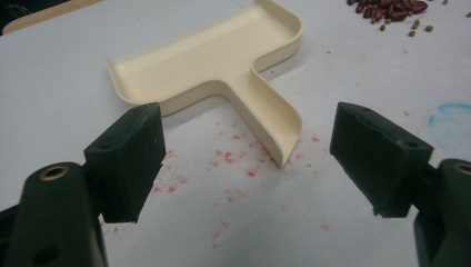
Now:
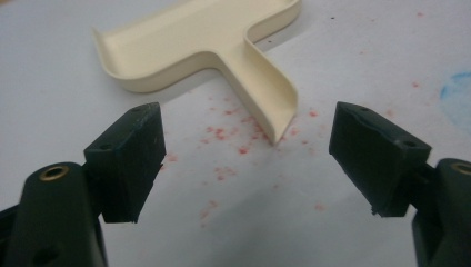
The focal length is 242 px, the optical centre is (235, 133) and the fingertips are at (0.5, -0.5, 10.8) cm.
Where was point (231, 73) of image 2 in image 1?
[238, 99]
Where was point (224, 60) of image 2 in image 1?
[232, 87]
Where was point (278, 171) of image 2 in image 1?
[285, 193]
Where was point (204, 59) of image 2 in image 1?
[212, 87]
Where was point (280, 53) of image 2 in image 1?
[282, 83]
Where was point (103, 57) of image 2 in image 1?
[116, 83]
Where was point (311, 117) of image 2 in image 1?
[314, 142]
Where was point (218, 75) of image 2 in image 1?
[225, 101]
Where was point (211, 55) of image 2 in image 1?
[219, 83]
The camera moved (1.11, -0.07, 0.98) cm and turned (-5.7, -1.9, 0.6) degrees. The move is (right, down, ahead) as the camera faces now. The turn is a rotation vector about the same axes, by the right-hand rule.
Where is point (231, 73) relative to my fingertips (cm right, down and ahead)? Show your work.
Same point in image 1: (238, 99)
Lens distortion: small
Corrected for the turn = (238, 99) rotated by (5.7, 1.9, -0.6) degrees = (246, 74)
Disparity in x = 246 − 231 = 15 px
Pixels from centre = 246 − 235 = 11 px
Depth = (focal length × move right − pixels from centre × move ahead) ÷ disparity = (242 × 1.11 − 11 × 0.98) ÷ 15 = (268.62 − 10.78) ÷ 15 = 257.84 ÷ 15 = 17.2 cm
Right of the camera = (x − centre x) × depth ÷ focal length = (231 − 235) × 17.2 ÷ 242 = -0.3 cm
Down from the camera = (y − centre y) × depth ÷ focal length = (73 − 133) × 17.2 ÷ 242 = -4.3 cm
From the fingertips = (right, down, depth) − fingertips = (-0.3, -4.3, 17.2) − (0.5, -0.5, 10.8) = (-0.8, -3.8, 6.4) cm
If I closed now, would that point be between the fingertips? no
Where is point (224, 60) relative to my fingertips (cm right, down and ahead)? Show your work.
Same point in image 1: (232, 87)
Lens distortion: small
Corrected for the turn = (232, 87) rotated by (5.7, 1.9, -0.6) degrees = (239, 61)
Disparity in x = 239 − 224 = 15 px
Pixels from centre = 239 − 235 = 4 px
Depth = (focal length × move right − pixels from centre × move ahead) ÷ disparity = (242 × 1.11 − 4 × 0.98) ÷ 15 = (268.62 − 3.92) ÷ 15 = 264.7 ÷ 15 = 17.6 cm
Right of the camera = (x − centre x) × depth ÷ focal length = (224 − 235) × 17.6 ÷ 242 = -0.8 cm
Down from the camera = (y − centre y) × depth ÷ focal length = (60 − 133) × 17.6 ÷ 242 = -5.3 cm
From the fingertips = (right, down, depth) − fingertips = (-0.8, -5.3, 17.6) − (0.5, -0.5, 10.8) = (-1.3, -4.8, 6.8) cm
If I closed now, would that point be between the fingertips? no
